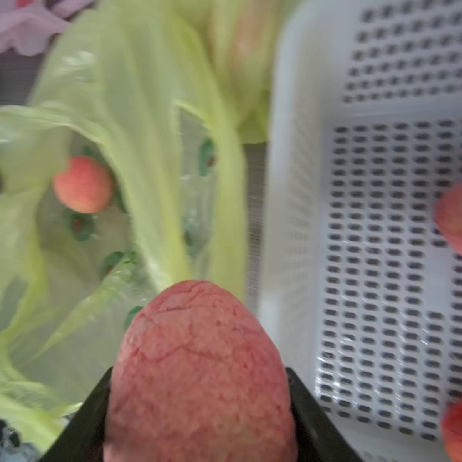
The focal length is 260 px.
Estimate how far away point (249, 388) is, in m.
0.07
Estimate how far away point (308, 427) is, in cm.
6.5
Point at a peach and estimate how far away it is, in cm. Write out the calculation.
Location: (200, 359)
Edges: (112, 371), (285, 371)
Size in the image = 285 − 112 = 173 px
Real size ≈ 5.0 cm
Distance = focal length × real size ÷ size in the image = 260 × 5.0 ÷ 173 = 7.5 cm
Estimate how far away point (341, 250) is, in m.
0.24
